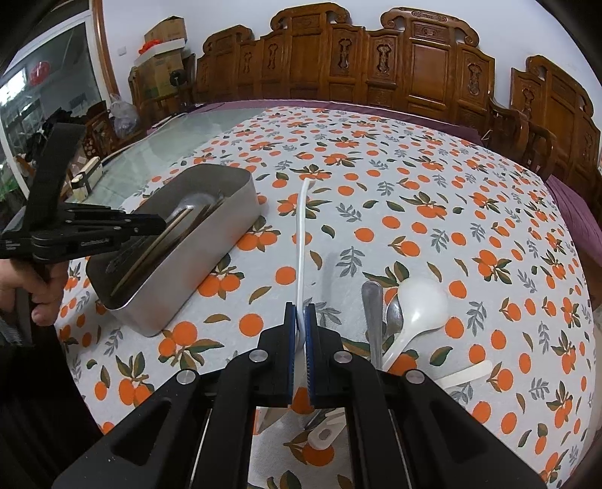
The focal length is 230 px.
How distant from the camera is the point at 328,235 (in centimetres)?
24.6

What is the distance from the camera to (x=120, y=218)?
0.597 ft

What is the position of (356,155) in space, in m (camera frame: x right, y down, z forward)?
(0.099, -0.171, 0.368)

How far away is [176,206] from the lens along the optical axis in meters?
0.28

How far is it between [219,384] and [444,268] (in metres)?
0.23

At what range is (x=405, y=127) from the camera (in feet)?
1.55

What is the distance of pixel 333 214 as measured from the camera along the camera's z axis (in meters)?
0.27

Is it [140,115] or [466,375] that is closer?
[466,375]

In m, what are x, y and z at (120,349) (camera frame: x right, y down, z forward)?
(-0.184, 0.098, 0.169)

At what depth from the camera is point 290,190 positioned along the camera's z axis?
307mm

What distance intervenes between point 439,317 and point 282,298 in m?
0.14

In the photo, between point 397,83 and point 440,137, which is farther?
point 397,83

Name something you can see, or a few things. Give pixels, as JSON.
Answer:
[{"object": "white spoon", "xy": [301, 233]}]

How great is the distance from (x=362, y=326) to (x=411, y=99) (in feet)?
3.96

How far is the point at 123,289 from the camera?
218 mm

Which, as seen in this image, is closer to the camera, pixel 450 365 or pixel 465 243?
pixel 450 365

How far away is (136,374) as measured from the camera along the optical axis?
0.505 feet

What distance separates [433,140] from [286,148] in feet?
1.10
